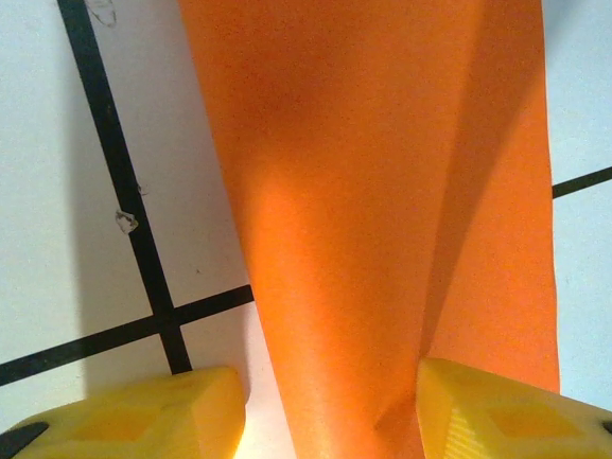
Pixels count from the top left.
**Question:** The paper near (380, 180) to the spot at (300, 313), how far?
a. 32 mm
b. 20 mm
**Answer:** a

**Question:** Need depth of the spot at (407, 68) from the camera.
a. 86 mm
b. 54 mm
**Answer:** a

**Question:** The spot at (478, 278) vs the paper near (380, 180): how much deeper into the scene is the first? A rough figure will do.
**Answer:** 20 mm

